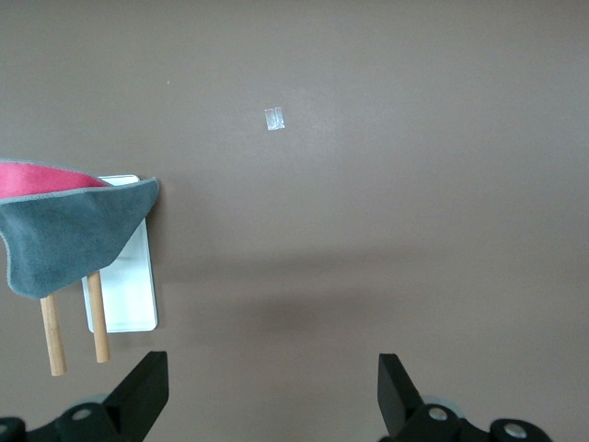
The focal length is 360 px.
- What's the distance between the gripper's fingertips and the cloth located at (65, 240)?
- 0.324 m
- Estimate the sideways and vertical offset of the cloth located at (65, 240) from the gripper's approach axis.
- 0.239 m left; 0.026 m up
